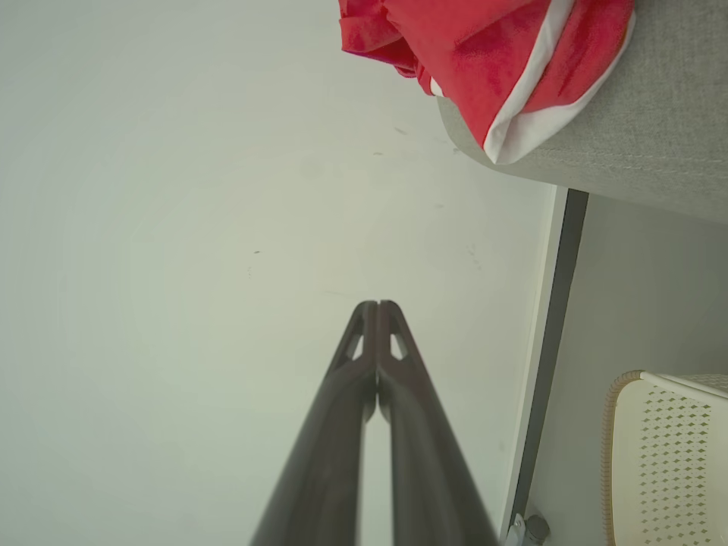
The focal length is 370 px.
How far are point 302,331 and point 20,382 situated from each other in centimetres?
52.4

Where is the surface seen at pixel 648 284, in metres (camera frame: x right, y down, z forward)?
(0.421, 0.016, 0.516)

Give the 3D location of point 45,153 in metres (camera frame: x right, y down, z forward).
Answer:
(-0.455, -0.171, 0.563)

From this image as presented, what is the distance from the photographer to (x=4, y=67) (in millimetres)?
517

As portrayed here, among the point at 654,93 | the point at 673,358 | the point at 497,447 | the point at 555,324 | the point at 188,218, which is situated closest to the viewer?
the point at 654,93

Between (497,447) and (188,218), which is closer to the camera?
(188,218)

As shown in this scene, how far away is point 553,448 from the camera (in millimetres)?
770

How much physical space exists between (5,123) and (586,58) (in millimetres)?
716

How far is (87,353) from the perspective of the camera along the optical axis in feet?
2.24

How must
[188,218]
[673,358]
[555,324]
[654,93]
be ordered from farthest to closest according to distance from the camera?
[555,324]
[188,218]
[673,358]
[654,93]

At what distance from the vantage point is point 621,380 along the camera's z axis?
414mm

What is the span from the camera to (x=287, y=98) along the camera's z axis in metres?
0.56

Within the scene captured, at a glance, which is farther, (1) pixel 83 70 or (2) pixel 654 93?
(1) pixel 83 70

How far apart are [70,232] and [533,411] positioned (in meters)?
0.94

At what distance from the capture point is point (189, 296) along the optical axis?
2.174ft

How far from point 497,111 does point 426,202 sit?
17.36 inches

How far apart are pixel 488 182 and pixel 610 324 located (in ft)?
1.04

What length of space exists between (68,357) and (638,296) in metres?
0.97

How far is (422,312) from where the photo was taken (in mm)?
698

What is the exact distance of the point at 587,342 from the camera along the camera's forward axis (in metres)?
0.65

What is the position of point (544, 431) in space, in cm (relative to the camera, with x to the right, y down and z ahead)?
(41.6, 36.4, 80.2)

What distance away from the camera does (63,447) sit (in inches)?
29.55

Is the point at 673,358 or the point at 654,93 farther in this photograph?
the point at 673,358
